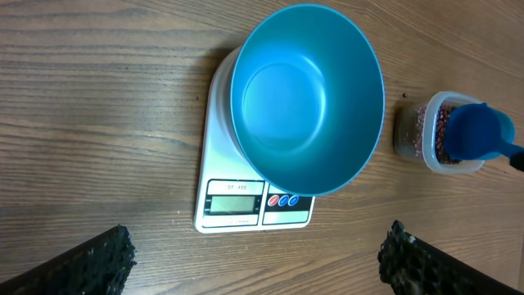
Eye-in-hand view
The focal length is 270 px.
To be in line with the tub seen at (x=413, y=134), the fingertips should slide 225 millimetres right.
Along where the gripper points, the separation between its tips and the white scale seen at (x=245, y=201) is 175 millimetres.
In the left-right direction, the scoop seen at (x=480, y=130) is displaced from the claw by 318 millimetres right.
With respect to the fingers, the white scale seen at (x=245, y=201) is located on the left.
The gap between the jaw tips and the blue bowl seen at (x=307, y=97) is about 234 millimetres.
